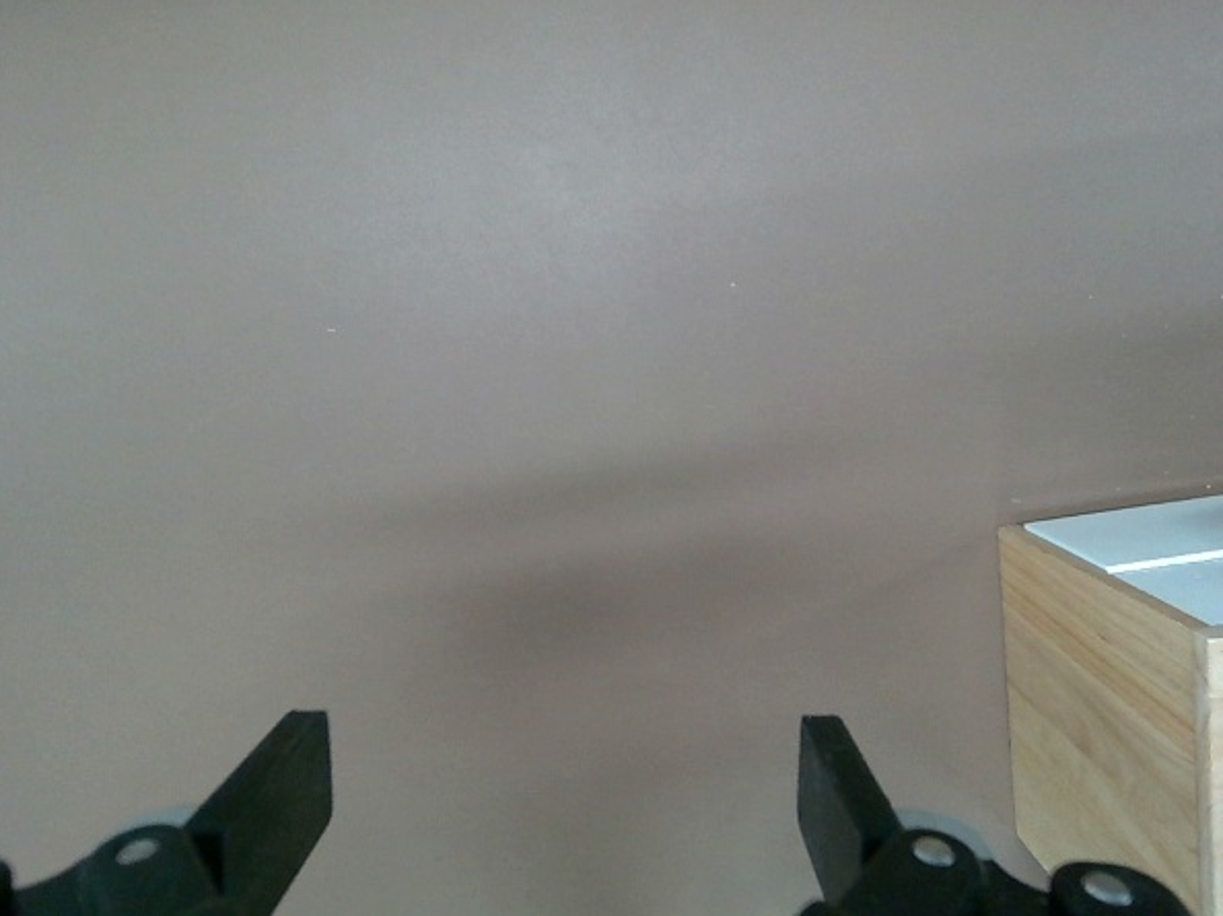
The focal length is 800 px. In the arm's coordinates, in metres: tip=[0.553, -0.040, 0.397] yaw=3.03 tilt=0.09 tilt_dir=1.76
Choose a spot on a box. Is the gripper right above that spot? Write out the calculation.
Box: at (1135, 618)
Spot straight below the gripper: (586, 418)
Gap right in the picture ≈ 0.305 m
Gap up in the picture ≈ -0.097 m
Picture right, in the arm's axes = (cos(yaw), sin(yaw)) = (cos(3.03), sin(3.03)) = (-0.994, 0.111)
Picture up, in the arm's axes = (-sin(yaw), cos(yaw)) = (-0.111, -0.994)
Move = gap right × picture right + gap up × picture up = 0.305 × (-0.994, 0.111) + (-0.097) × (-0.111, -0.994) = (-0.292, 0.130) m
Goal = tip + move = (0.553, -0.040) + (-0.292, 0.130) = (0.261, 0.090) m
Length of the move = √((-0.292)² + 0.130²) = 0.320 m
Lined up (within 0.02 m)? 0.320 ≥ 0.02, so no
